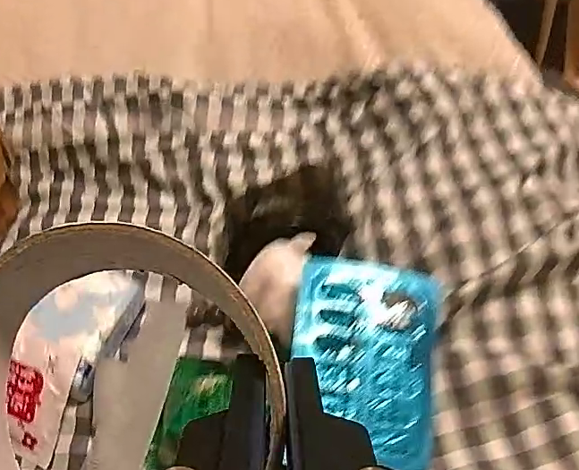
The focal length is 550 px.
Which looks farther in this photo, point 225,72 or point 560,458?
point 225,72

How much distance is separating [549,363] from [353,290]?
0.343 ft

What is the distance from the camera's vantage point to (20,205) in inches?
14.49

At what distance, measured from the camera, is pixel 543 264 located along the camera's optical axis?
0.878 ft

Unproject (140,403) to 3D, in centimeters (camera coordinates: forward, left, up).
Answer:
(24.6, 7.0, -8.0)

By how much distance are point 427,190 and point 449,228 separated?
0.113ft

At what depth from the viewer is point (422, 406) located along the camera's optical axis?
0.238m

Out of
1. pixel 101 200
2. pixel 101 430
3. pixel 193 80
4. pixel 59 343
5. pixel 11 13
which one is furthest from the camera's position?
pixel 11 13

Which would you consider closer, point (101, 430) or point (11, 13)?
point (101, 430)

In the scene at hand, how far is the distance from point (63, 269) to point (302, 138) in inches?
10.34

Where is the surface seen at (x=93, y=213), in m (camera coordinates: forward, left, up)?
(0.351, 0.130, 0.014)

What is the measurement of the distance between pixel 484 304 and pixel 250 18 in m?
0.305

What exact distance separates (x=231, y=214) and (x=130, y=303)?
77 mm

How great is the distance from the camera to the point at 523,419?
0.230 m

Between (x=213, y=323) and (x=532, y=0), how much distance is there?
7.089 feet

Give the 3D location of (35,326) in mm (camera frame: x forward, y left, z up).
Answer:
(265, 133, -48)

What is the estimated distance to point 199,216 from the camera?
34.8cm

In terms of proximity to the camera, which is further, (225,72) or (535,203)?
(225,72)

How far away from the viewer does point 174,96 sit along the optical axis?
38.4 cm

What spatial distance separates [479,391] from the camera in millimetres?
241

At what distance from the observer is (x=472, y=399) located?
0.241 metres

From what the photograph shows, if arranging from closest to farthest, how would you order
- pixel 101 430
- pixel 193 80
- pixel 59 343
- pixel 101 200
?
pixel 101 430, pixel 59 343, pixel 101 200, pixel 193 80

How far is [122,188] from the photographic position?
1.216 ft
